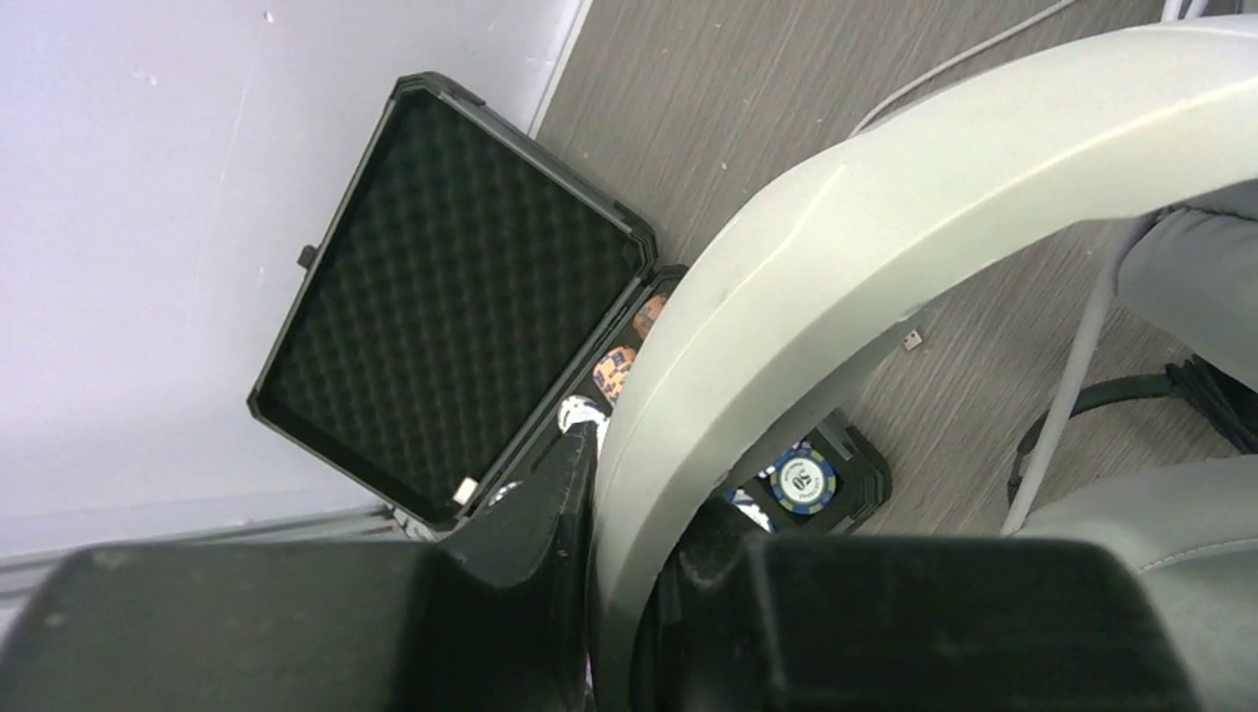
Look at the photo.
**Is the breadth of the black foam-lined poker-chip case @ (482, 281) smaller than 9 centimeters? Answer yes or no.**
no

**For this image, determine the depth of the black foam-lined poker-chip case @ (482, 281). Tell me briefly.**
That's 49.7 centimeters.

